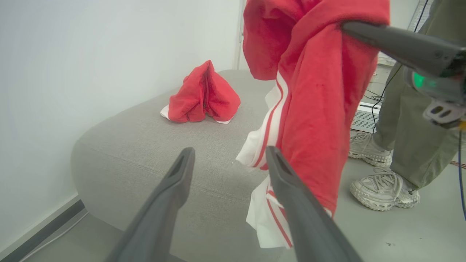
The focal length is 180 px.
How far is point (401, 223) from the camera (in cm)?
61.9
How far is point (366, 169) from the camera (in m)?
0.875
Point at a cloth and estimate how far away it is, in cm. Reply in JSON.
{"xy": [206, 95], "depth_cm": 44.0}
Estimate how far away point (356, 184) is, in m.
0.707
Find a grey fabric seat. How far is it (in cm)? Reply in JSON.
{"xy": [126, 151], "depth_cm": 36.9}
